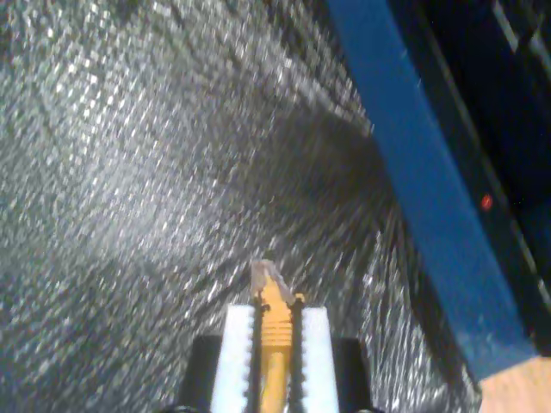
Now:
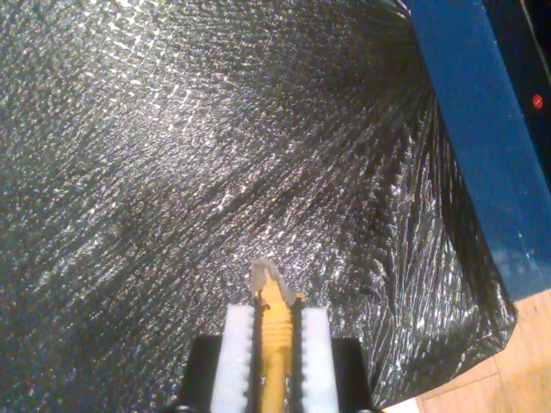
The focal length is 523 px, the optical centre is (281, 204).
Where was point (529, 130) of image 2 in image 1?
[481, 225]
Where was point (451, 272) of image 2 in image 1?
[421, 355]
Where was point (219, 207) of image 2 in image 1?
[209, 297]
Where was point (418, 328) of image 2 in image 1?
[393, 408]
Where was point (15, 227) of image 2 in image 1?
[18, 322]
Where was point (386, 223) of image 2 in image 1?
[361, 310]
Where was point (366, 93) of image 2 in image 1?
[337, 194]
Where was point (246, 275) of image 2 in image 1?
hidden
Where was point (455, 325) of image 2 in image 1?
[427, 405]
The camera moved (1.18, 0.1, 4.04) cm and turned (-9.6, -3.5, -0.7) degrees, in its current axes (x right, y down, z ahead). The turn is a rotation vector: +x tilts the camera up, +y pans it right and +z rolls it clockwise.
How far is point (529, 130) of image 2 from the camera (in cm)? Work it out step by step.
Match in image 1: (481, 225)
Lens distortion: small
Without the rotation = (481, 225) rotated by (9.6, 3.5, 0.7) degrees = (520, 139)
Parallax in x = 520 - 529 = -9 px, too small to triangulate
Estimated depth ≈ 42.0 cm
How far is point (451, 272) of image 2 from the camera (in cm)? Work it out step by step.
Match in image 1: (421, 355)
Lens distortion: small
Without the rotation = (421, 355) rotated by (9.6, 3.5, 0.7) degrees = (449, 267)
Parallax in y = 267 - 272 = -5 px, too small to triangulate
Estimated depth ≈ 35.6 cm
